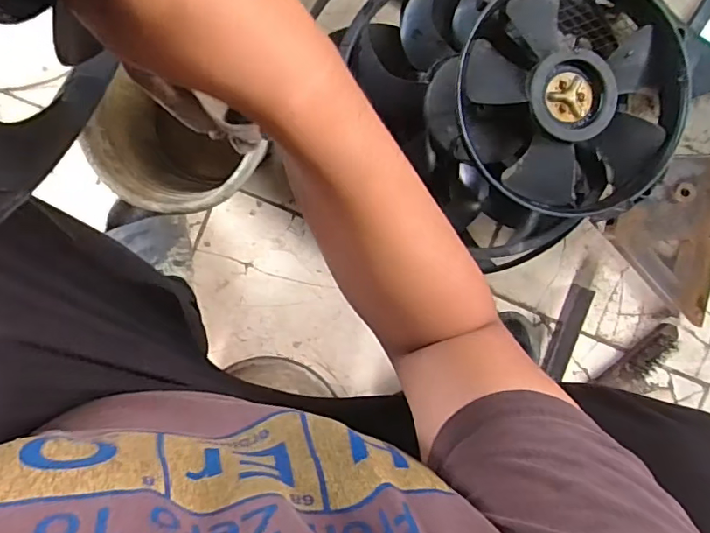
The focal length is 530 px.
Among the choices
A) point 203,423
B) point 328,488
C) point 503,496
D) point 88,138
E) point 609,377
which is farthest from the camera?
point 609,377

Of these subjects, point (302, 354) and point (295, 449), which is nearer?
point (295, 449)

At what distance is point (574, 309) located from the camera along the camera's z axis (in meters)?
0.737

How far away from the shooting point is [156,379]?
42.7cm

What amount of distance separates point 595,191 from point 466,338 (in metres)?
0.434

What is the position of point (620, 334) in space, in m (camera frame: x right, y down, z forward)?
(0.390, 0.100, 0.743)

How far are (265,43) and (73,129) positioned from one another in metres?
0.195

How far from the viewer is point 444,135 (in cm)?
68.2

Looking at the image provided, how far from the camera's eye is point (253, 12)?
0.232 metres

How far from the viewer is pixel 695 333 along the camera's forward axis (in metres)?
0.717

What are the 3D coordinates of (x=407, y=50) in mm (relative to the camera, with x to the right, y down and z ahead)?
(72, -290, 700)

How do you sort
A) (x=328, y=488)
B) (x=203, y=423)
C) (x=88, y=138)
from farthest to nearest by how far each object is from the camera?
(x=88, y=138) → (x=203, y=423) → (x=328, y=488)

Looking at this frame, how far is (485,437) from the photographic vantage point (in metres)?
0.300

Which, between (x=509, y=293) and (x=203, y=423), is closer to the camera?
(x=203, y=423)

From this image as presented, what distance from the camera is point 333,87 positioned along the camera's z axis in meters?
0.257

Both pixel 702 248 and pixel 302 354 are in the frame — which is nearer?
pixel 702 248

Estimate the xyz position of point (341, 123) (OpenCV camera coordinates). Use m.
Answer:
(-0.006, -0.070, 0.261)

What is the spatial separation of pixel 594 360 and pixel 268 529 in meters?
0.620

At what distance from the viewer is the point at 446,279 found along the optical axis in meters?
0.346

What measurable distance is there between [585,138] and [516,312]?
26.0 centimetres

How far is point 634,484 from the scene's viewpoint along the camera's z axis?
0.260 m

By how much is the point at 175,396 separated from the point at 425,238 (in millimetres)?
204
